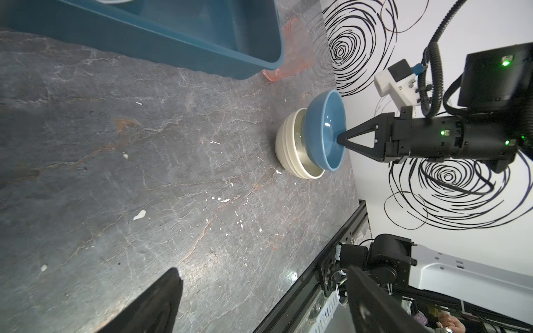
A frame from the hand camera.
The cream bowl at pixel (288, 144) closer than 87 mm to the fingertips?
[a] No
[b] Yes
a
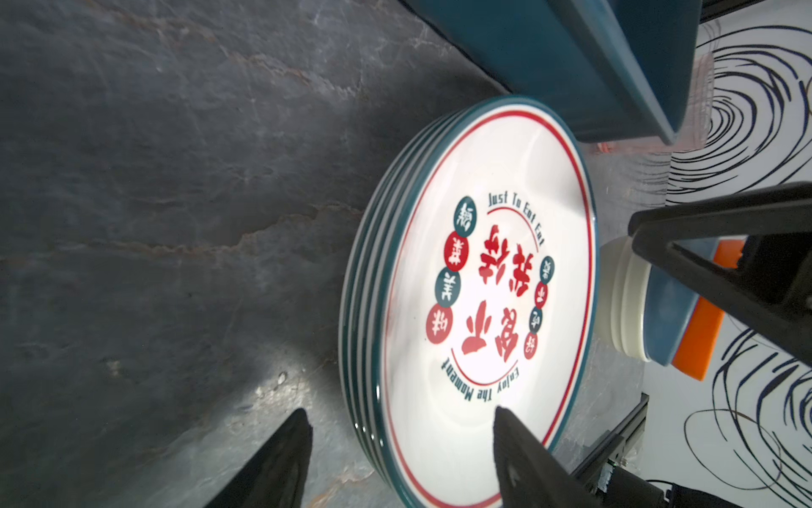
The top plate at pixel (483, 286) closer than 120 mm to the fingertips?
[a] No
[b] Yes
b
